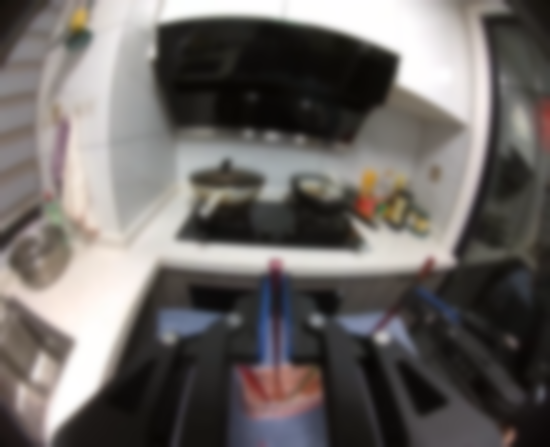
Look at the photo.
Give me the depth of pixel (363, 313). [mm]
850 millimetres.

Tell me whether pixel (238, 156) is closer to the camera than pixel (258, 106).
No.

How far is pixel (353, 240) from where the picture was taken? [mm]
841 millimetres.

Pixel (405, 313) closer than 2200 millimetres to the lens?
Yes.

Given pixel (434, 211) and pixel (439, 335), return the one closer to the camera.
Pixel (439, 335).

